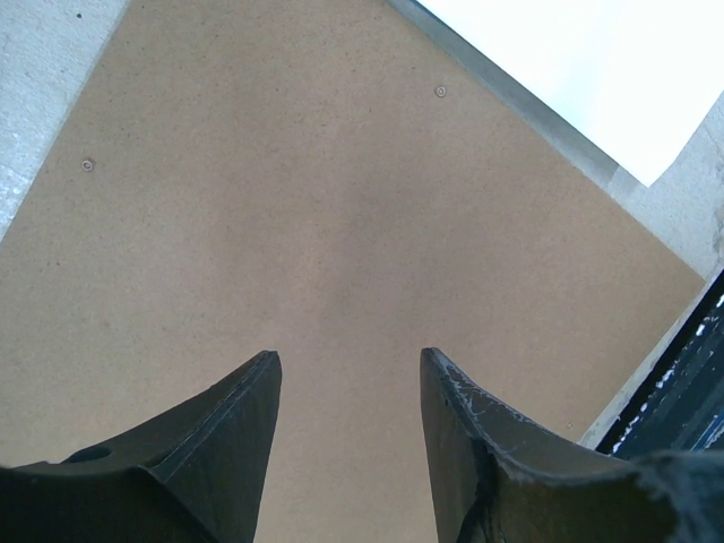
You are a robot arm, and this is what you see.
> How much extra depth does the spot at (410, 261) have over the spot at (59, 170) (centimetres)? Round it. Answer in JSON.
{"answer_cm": 4}
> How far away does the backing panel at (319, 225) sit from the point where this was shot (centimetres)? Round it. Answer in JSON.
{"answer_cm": 21}
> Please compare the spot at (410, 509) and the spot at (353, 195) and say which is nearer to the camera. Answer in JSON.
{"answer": "spot at (353, 195)"}
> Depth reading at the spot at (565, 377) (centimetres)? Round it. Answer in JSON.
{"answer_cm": 27}
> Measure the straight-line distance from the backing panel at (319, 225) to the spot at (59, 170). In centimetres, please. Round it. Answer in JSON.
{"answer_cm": 10}
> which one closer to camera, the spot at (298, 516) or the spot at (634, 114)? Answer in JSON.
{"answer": "spot at (634, 114)"}
